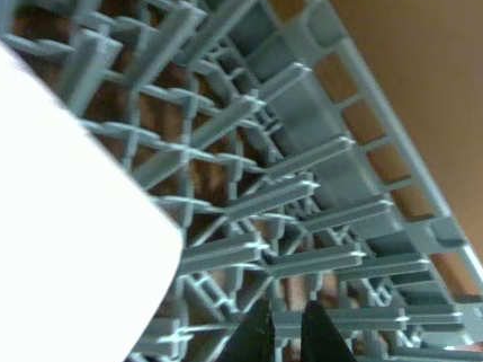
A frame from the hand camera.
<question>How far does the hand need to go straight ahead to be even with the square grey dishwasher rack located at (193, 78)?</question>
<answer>20.7 centimetres</answer>
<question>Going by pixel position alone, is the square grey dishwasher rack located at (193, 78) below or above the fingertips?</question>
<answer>above</answer>
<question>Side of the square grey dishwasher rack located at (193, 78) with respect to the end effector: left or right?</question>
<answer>left</answer>
